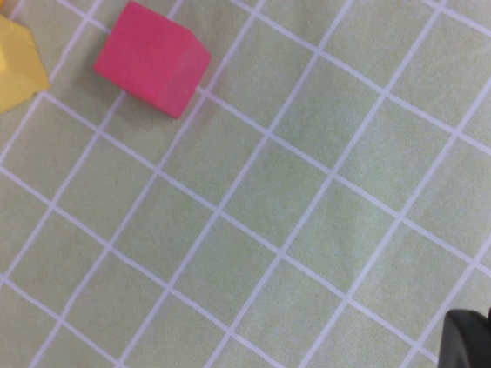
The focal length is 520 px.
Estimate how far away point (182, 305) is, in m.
0.271
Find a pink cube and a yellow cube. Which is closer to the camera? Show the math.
Pink cube: pixel (151, 56), depth ≈ 24.1 cm
Yellow cube: pixel (23, 77), depth ≈ 26.6 cm
Compare the depths: 24.1 < 26.6
Answer: pink cube
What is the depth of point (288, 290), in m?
0.261
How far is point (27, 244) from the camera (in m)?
0.287
